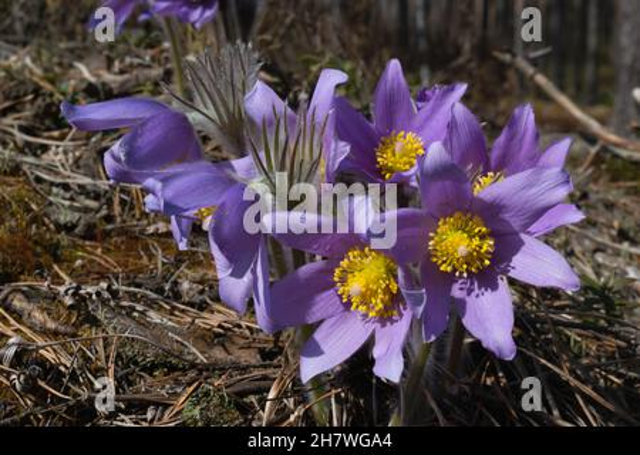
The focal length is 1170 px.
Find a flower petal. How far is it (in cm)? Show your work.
Pixel: (111, 113)
Edge pixels: (64, 117), (168, 108)
Size in pixels = sqrt((168 - 64)**2 + (117 - 108)**2) = 104 px
Real size ~ 3.1 cm
Distance = focal length * real size / size in pixels = 1170 * 3.1 / 104 = 34.9 cm
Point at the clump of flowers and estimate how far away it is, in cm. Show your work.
Pixel: (315, 245)
Edge pixels: (63, 113), (575, 275)
Size in pixels = sqrt((575 - 63)**2 + (275 - 113)**2) = 537 px
Real size ~ 15.8 cm
Distance = focal length * real size / size in pixels = 1170 * 15.8 / 537 = 34.4 cm
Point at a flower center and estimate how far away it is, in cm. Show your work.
Pixel: (367, 282)
Edge pixels: (347, 253), (390, 316)
Size in pixels = sqrt((390 - 347)**2 + (316 - 253)**2) = 76 px
Real size ~ 2.2 cm
Distance = focal length * real size / size in pixels = 1170 * 2.2 / 76 = 33.9 cm
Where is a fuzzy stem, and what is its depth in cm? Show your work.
Pixel: (313, 383)
Edge pixels: (302, 326), (323, 425)
Size in pixels = sqrt((323 - 302)**2 + (425 - 326)**2) = 101 px
Real size ~ 3.4 cm
Distance = focal length * real size / size in pixels = 1170 * 3.4 / 101 = 39.4 cm
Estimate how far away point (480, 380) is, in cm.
40.9
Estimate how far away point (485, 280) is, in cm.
34.6
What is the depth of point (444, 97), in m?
0.363
